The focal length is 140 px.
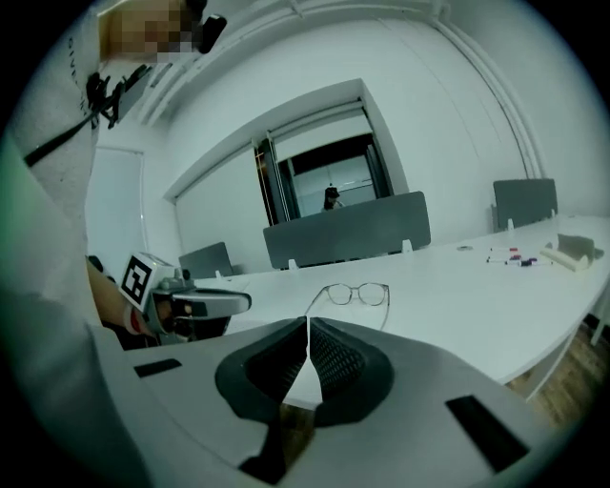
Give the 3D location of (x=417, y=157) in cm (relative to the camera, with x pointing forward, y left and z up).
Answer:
(56.0, -56.1, 44.0)

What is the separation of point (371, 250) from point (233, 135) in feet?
4.075

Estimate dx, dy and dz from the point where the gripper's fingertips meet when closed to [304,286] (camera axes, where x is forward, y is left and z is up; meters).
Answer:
(0.413, 0.005, -0.104)

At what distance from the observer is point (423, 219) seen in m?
0.535

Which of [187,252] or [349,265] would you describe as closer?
[349,265]

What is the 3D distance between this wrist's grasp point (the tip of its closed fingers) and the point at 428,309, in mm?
281

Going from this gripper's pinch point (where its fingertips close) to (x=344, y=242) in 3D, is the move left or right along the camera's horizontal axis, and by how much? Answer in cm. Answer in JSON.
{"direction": "right", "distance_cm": 18.1}

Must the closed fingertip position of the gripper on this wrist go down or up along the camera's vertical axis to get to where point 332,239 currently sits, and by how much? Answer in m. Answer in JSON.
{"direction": "up", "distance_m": 0.074}

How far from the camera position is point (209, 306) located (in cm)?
14.8

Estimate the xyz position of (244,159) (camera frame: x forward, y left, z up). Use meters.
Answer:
(1.022, 0.516, 0.691)

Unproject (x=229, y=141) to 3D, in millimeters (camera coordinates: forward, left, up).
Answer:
(917, 623, 815)

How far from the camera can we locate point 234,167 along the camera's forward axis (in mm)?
1056

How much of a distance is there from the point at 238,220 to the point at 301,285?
0.875 metres

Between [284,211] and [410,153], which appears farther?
[284,211]

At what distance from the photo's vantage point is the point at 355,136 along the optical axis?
0.913 meters

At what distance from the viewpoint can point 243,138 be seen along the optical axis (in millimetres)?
939

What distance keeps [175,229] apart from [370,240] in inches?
80.37

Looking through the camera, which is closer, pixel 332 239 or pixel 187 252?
pixel 332 239

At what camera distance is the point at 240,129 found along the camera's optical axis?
83.4 centimetres

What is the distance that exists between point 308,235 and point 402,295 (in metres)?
0.505

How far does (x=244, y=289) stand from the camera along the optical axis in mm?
621

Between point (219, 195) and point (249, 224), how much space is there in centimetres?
43.0

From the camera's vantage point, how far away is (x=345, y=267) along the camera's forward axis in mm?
616

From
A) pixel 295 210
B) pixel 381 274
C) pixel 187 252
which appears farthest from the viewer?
pixel 187 252

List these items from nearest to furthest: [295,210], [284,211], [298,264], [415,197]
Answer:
[415,197] < [298,264] < [284,211] < [295,210]

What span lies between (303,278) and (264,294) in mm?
175

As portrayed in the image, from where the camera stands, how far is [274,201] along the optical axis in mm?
1083
